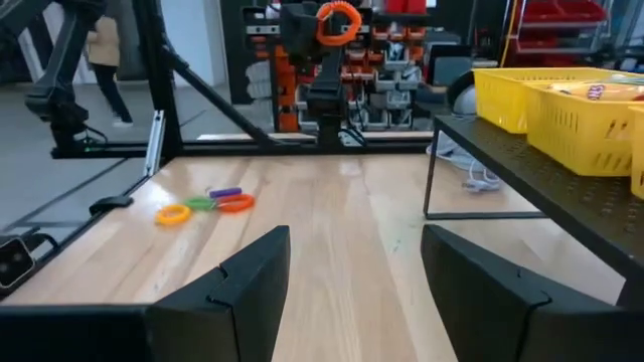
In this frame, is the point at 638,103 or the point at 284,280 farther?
the point at 638,103

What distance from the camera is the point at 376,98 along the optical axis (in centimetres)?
236.8

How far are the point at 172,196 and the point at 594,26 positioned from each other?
4863 millimetres

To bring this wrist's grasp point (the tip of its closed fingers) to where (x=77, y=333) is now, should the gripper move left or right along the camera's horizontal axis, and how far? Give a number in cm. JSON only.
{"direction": "left", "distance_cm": 3.7}

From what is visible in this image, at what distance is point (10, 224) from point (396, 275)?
2.737m

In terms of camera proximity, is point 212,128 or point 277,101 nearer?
point 277,101

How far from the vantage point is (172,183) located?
24.48 inches

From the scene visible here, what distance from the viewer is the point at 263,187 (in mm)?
597

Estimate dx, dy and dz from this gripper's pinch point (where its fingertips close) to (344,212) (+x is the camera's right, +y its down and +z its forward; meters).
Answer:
(0.023, 0.029, 0.397)

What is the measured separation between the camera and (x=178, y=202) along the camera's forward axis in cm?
54.6

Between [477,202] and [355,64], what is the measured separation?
1934 mm

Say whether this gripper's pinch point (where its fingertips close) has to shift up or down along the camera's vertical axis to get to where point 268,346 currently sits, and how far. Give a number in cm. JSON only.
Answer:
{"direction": "down", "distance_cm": 2.3}

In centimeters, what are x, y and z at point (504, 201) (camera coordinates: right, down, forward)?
(29.8, 3.2, 52.9)

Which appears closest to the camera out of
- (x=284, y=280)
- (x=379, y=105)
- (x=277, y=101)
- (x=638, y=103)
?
(x=284, y=280)

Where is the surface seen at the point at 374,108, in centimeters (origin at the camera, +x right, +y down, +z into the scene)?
(38.4, -55.2, 240.6)

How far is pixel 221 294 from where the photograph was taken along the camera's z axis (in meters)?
0.061

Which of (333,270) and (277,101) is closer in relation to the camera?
(333,270)

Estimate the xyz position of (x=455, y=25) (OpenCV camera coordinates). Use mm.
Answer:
(1821, -2161, 4428)

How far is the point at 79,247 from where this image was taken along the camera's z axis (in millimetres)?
429

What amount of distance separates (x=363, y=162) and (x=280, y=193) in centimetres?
22.3

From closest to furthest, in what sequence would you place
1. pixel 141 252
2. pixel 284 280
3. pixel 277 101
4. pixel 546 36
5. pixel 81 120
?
pixel 284 280
pixel 141 252
pixel 81 120
pixel 277 101
pixel 546 36

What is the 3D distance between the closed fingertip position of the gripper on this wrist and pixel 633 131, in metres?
0.217

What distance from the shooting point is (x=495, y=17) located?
4.196 meters

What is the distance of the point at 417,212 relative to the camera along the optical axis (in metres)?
0.503

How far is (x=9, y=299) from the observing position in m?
0.343

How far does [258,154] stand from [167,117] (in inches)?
8.43

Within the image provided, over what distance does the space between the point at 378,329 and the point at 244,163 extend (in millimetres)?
502
